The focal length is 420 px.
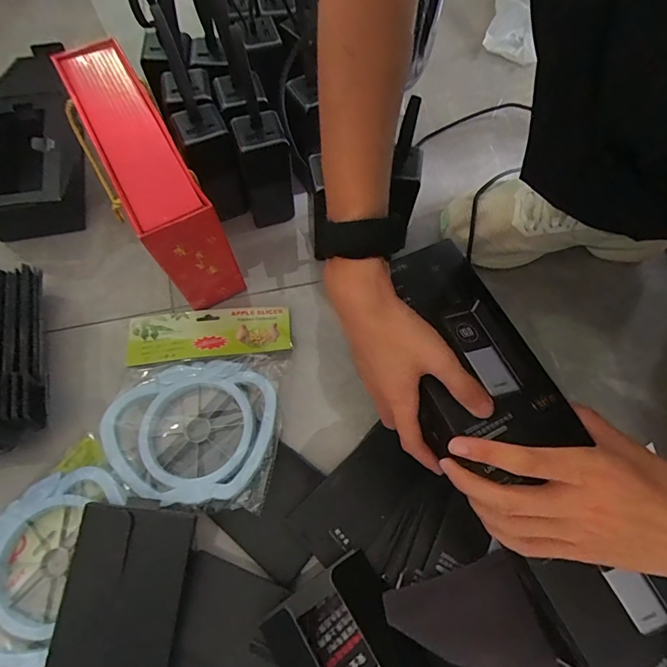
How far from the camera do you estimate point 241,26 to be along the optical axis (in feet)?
1.67

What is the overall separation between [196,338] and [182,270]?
3.43 inches

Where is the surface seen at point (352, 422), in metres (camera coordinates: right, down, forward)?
(0.021, 0.096, 0.460)

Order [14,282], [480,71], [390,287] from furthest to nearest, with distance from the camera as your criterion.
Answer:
[480,71] → [14,282] → [390,287]

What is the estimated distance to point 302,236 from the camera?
0.57 m

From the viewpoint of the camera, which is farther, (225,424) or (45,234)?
(45,234)

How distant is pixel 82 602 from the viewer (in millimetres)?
351

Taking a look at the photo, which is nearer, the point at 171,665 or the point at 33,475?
the point at 171,665

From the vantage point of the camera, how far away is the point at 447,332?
0.35 metres

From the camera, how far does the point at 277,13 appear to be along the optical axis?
514 millimetres

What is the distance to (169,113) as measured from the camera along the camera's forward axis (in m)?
0.45

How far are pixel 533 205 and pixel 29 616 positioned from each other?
650 mm

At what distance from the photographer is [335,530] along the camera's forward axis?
1.282 ft

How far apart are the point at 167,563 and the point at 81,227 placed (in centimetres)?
41.3

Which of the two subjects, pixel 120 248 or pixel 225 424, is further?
pixel 120 248

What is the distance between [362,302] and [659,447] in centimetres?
39.8

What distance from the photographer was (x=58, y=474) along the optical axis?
0.41m

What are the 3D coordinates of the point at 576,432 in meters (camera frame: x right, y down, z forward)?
(0.184, 0.075, 0.320)

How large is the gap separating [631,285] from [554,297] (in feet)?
0.33

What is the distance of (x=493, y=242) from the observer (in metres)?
0.50

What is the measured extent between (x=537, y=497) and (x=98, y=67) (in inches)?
22.41

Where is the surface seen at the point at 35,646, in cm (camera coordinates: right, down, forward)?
(-25.7, 26.9, 36.3)

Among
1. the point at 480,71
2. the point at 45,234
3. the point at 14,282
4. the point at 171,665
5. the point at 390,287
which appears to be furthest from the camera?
the point at 480,71
